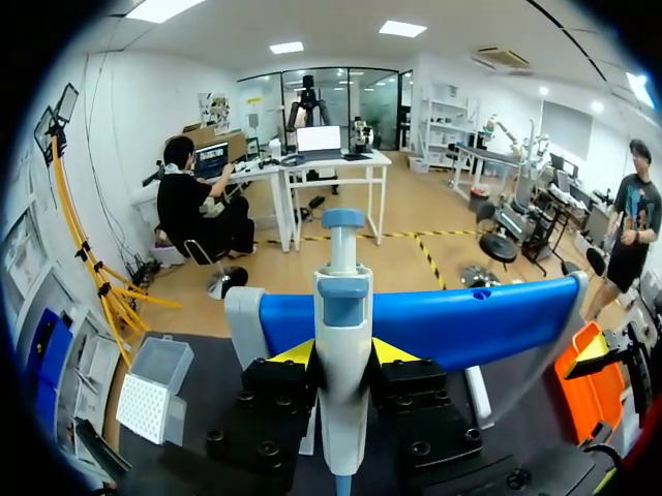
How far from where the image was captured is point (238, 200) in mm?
1405

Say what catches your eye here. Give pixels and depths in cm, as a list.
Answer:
- white-and-blue pipette [341,341]: 8.1 cm

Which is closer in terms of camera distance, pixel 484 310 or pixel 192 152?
pixel 484 310

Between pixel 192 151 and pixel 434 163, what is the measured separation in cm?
406.0

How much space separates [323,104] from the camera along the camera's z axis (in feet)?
7.518

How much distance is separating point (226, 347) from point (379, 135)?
5.713m

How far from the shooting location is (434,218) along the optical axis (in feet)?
7.540

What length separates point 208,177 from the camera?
54.35 inches

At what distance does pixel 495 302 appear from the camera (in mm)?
112

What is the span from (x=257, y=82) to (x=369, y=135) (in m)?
4.702

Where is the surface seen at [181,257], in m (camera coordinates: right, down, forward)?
(-1.539, -0.010, 1.705)

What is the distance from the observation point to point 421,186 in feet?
10.051

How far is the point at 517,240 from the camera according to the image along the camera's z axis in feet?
6.185

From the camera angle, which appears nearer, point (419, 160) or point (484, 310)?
point (484, 310)

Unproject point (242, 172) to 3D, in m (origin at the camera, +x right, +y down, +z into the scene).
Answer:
(-0.714, -0.627, 1.381)

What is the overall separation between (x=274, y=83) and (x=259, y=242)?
4544 mm

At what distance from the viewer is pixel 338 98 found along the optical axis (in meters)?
4.250

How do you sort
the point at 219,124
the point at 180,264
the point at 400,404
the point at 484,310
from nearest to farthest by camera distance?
1. the point at 400,404
2. the point at 484,310
3. the point at 180,264
4. the point at 219,124
